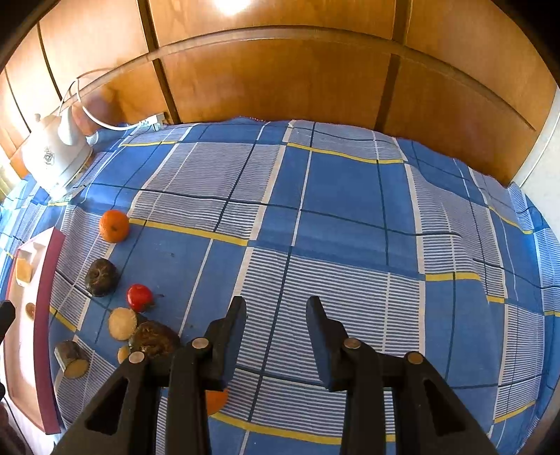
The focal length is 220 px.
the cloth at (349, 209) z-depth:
8.7 in.
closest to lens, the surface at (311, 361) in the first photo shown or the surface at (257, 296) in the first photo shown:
The surface at (311, 361) in the first photo shown.
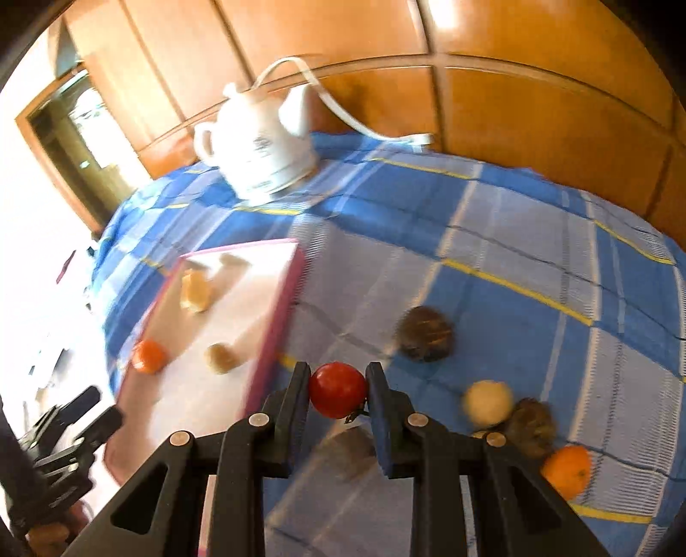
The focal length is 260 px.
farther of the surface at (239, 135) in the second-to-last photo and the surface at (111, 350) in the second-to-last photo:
The surface at (239, 135) in the second-to-last photo.
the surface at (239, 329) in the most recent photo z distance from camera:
9.7 in.
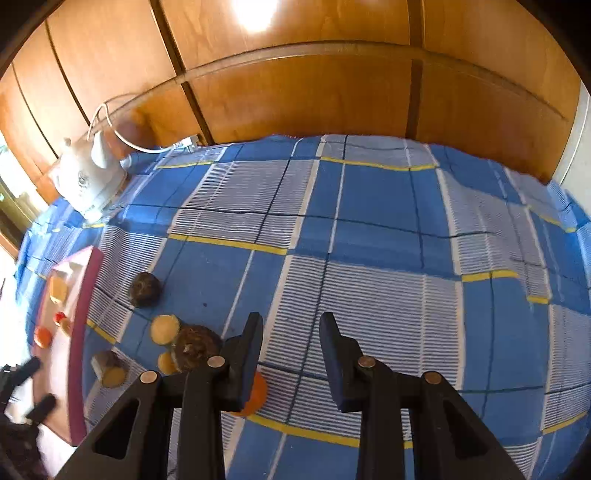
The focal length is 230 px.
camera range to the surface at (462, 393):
4.8 in.
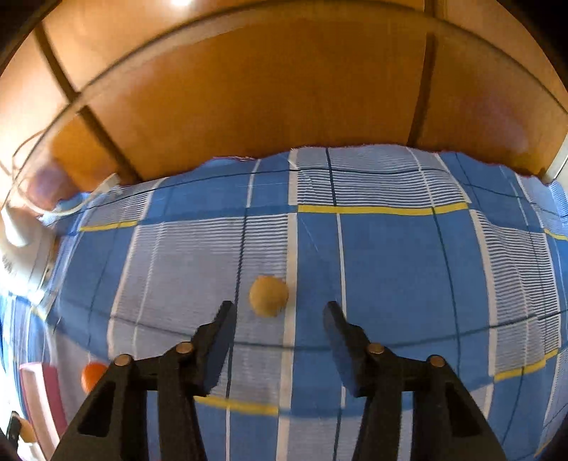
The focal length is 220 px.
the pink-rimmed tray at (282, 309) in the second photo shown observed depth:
8.7 in.
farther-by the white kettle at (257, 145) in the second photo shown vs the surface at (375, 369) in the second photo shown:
7.6 in.
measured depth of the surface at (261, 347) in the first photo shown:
5.9 in.
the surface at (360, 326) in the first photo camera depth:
6.2 in.
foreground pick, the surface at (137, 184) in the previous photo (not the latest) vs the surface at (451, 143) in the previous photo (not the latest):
The surface at (451, 143) in the previous photo (not the latest).
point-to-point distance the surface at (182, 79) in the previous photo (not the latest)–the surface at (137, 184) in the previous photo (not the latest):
9.1 in.
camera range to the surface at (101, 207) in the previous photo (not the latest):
13.6 in.
